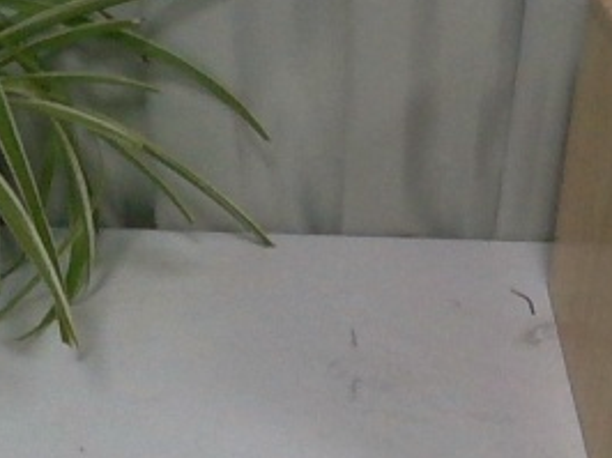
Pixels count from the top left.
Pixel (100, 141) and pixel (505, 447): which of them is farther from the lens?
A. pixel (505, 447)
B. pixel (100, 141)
B

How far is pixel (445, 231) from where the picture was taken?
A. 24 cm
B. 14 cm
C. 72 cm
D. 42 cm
C

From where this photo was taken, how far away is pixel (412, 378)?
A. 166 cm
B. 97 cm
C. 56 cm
C

